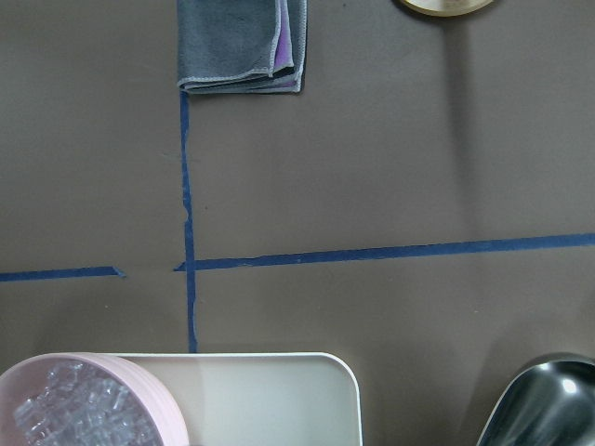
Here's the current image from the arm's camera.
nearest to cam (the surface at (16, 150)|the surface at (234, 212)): The surface at (234, 212).
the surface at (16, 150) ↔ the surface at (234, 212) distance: 285 mm.
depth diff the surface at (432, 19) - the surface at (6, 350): -84 mm.
